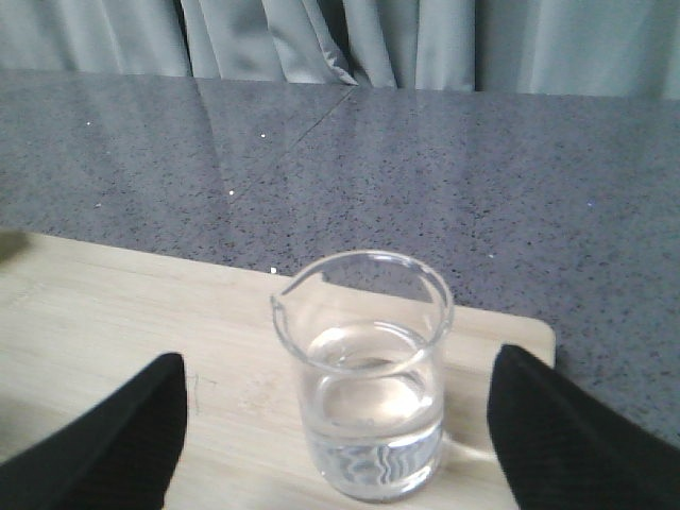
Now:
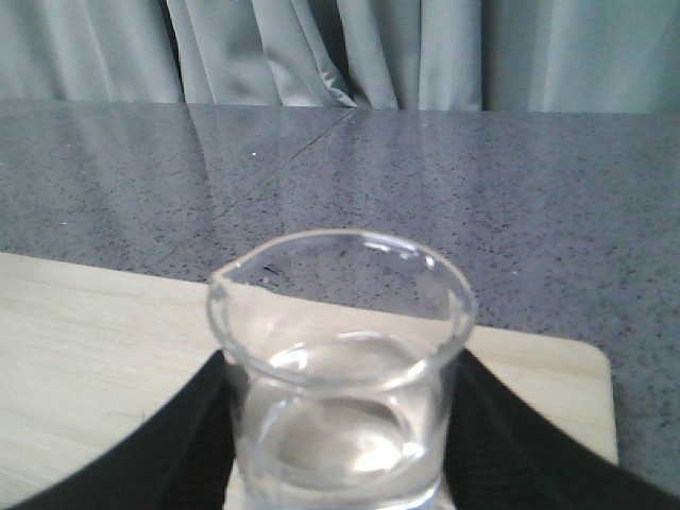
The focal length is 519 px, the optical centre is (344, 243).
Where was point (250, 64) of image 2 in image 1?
[255, 41]
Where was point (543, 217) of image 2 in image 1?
[520, 203]
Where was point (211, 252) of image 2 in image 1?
[233, 234]
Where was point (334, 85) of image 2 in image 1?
[335, 63]
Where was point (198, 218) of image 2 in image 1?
[218, 201]
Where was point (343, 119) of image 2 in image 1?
[345, 98]
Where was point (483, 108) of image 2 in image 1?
[476, 89]
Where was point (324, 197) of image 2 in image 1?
[329, 181]
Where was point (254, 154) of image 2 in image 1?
[263, 136]
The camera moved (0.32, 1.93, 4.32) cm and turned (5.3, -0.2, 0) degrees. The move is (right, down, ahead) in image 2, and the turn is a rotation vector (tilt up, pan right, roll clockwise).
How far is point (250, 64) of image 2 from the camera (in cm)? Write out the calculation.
Match in image 1: (255, 41)
Lens distortion: small
Corrected for the turn = (255, 41) rotated by (-5.3, 0.2, 0) degrees = (260, 95)
Parallax in y = 95 - 64 = 31 px
Pixels from centre = 95 - 243 = -148 px
Depth = (focal length × move down - pixels from centre × move ahead) / parallax = (519 × 1.93 - (-148) × 4.32) / 31 = (1001.67 - (-639.36)) / 31 = 1641.03 / 31 = 52.9 cm
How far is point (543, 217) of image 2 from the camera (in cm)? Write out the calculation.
Match in image 1: (520, 203)
Lens distortion: small
Corrected for the turn = (520, 203) rotated by (-5.3, 0.2, 0) degrees = (522, 251)
Parallax in y = 251 - 217 = 34 px
Pixels from centre = 251 - 243 = 8 px
Depth = (focal length × move down - pixels from centre × move ahead) / parallax = (519 × 1.93 - 8 × 4.32) / 34 = (1001.67 - 34.56) / 34 = 967.11 / 34 = 28.4 cm
